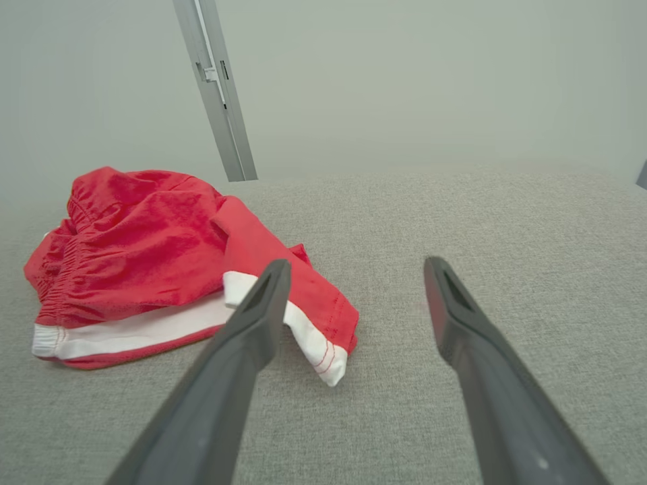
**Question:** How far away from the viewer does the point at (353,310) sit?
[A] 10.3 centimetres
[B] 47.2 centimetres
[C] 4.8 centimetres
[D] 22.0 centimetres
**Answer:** D

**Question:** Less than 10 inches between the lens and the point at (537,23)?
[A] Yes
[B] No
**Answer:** B

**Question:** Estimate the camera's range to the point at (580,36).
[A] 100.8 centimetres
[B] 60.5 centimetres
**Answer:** B

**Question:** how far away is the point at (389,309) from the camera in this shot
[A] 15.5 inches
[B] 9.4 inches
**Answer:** B

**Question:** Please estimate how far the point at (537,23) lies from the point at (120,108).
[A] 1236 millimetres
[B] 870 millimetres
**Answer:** B

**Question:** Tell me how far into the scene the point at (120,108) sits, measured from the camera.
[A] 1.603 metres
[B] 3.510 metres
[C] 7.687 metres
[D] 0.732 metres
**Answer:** D

